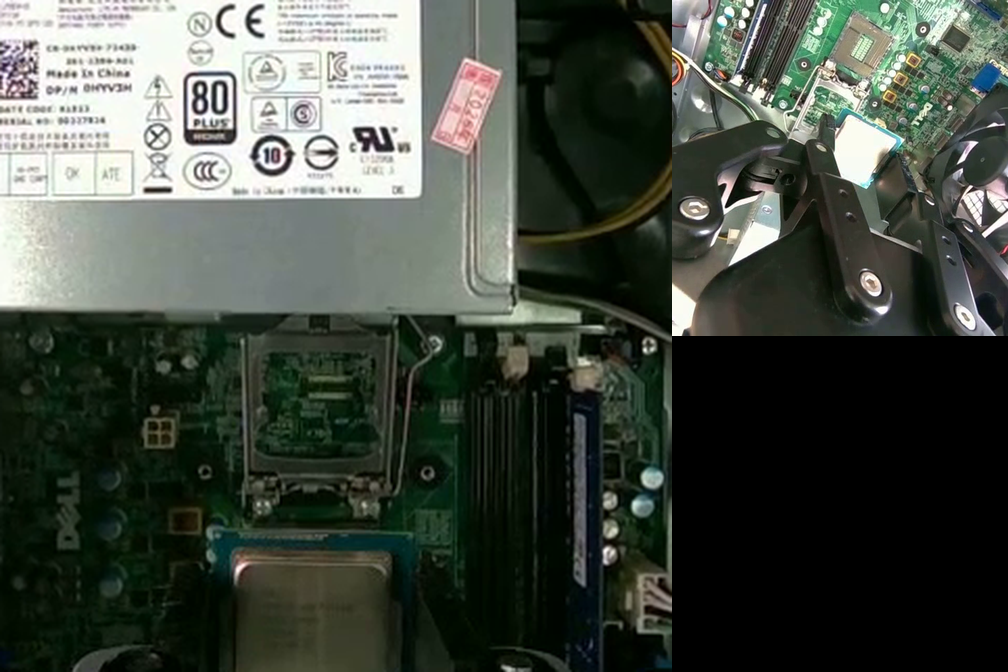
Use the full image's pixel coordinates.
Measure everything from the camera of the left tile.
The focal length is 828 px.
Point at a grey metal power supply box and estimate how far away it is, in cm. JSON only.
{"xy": [161, 226], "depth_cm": 13.8}
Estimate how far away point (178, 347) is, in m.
0.280
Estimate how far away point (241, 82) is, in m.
0.139
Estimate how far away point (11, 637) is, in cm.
27.9
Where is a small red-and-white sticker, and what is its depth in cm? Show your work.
Location: (464, 107)
Opposite edges: (450, 149), (485, 65)
Span in the image = √((485 − 450)² + (149 − 65)²) = 91 px
Real span ≈ 1.6 cm
Depth = focal length × real span ÷ span in the image = 828 × 1.6 ÷ 91 = 14.6 cm
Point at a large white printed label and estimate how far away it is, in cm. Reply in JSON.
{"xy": [200, 72], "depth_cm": 13.9}
